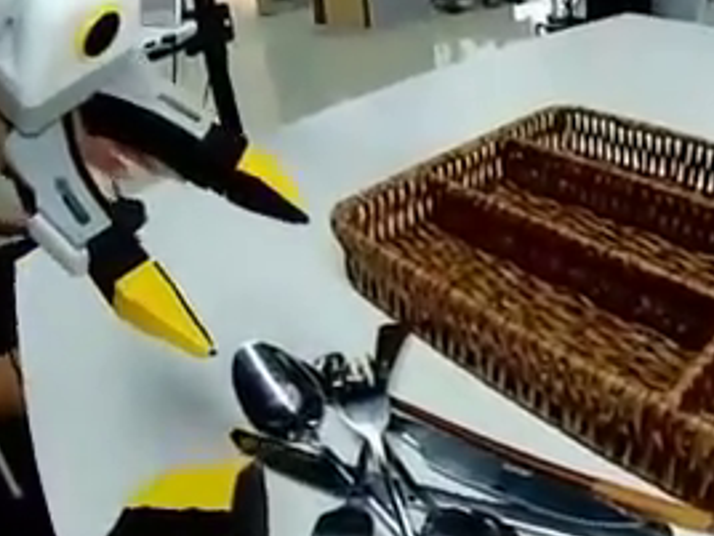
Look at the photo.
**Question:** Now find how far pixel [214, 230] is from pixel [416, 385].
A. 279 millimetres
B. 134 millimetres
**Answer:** A

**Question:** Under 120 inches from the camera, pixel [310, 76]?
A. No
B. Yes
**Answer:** A

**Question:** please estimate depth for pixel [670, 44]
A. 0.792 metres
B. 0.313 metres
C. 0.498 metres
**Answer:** A

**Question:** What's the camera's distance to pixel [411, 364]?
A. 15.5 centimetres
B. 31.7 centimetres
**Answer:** B

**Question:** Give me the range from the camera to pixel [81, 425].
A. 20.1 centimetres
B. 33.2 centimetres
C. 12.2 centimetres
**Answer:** B

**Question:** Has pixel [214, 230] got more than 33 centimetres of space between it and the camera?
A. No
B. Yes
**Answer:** B

